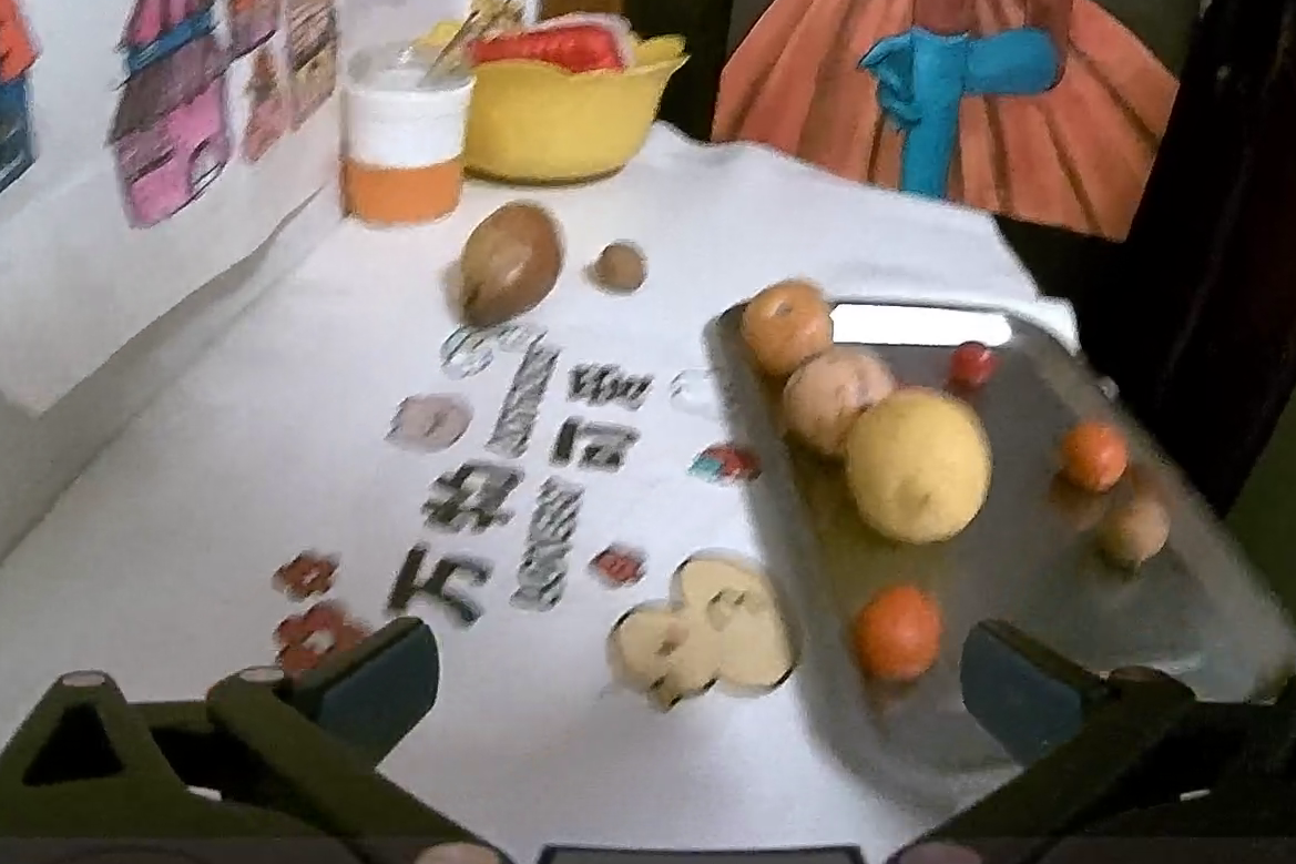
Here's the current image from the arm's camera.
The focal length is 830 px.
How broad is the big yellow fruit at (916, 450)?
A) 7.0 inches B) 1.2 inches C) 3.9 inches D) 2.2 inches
D)

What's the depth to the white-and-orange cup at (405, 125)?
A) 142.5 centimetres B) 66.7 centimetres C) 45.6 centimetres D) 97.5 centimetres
C)

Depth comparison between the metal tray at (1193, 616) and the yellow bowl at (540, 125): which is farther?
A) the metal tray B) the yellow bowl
B)

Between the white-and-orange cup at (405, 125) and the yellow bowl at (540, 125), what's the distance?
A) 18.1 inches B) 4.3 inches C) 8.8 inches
B)

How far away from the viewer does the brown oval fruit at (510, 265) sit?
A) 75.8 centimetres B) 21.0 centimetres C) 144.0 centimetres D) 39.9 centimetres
D)

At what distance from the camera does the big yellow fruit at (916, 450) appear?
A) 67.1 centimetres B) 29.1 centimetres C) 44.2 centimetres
B)

